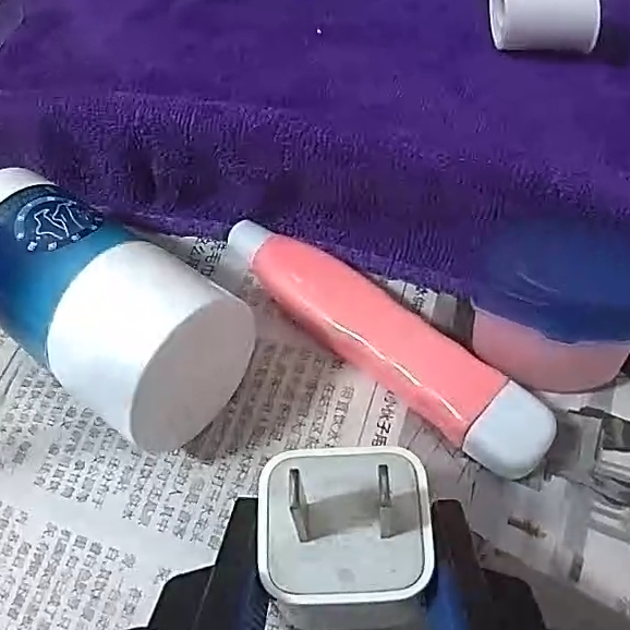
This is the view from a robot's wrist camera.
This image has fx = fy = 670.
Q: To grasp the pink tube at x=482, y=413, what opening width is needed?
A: The pink tube at x=482, y=413: about 1.6 cm.
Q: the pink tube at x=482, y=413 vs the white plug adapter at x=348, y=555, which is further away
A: That would be the pink tube.
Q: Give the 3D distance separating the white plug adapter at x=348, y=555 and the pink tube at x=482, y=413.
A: 4.4 cm or so.
